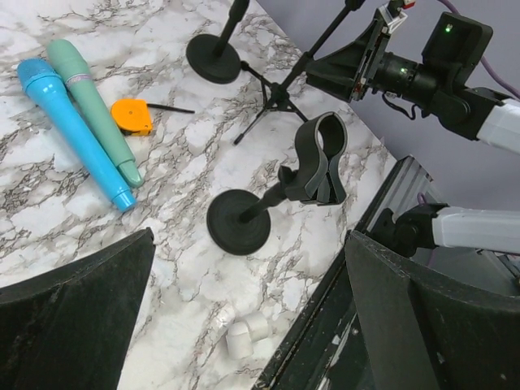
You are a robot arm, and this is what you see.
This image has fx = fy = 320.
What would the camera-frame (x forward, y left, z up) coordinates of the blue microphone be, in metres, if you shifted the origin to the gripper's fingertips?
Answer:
[0.263, 0.281, 0.168]
